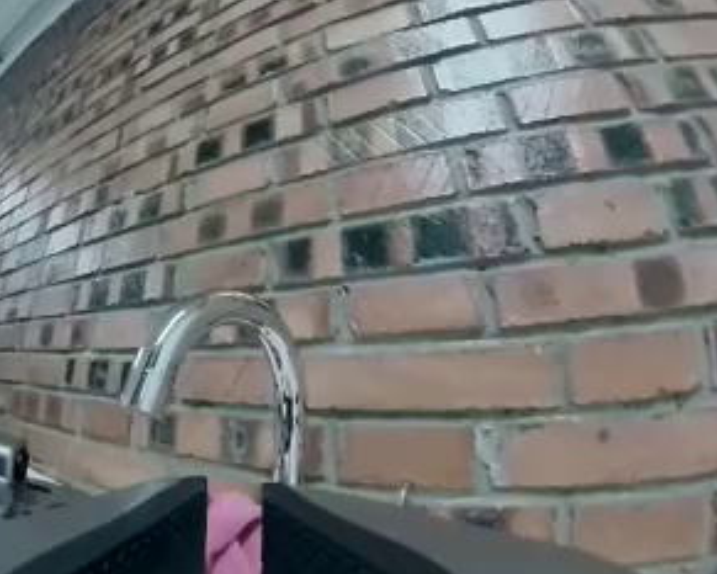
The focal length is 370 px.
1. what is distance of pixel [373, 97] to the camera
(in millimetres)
approx. 403mm
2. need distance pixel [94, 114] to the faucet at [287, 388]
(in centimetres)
approx. 73.3cm
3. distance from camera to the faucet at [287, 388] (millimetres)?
approx. 253mm
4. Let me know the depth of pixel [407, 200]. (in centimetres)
approx. 36.0cm
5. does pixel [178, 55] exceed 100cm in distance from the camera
no
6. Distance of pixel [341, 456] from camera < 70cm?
yes
